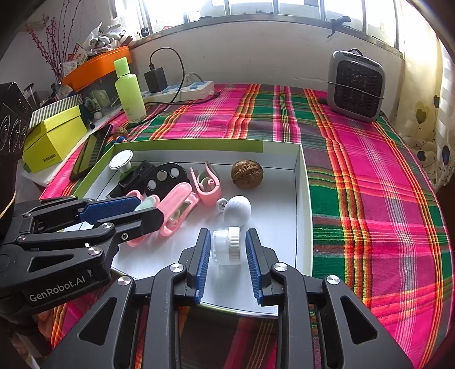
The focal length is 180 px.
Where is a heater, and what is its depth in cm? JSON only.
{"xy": [355, 85], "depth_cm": 20.5}
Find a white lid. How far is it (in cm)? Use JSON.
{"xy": [226, 245], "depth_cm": 10.7}
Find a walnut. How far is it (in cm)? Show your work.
Pixel: (247, 173)
Edges: (230, 174), (263, 174)
Size in the image = 263 - 230 = 33 px
Actual size ~ 3.0 cm
Distance from the camera = focal length * actual size / size in the image = 180 * 3.0 / 33 = 16.4 cm
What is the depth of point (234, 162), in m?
0.186
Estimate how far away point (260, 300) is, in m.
0.066
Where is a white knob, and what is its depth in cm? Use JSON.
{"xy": [237, 210], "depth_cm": 13.0}
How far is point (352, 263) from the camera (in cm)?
10.6
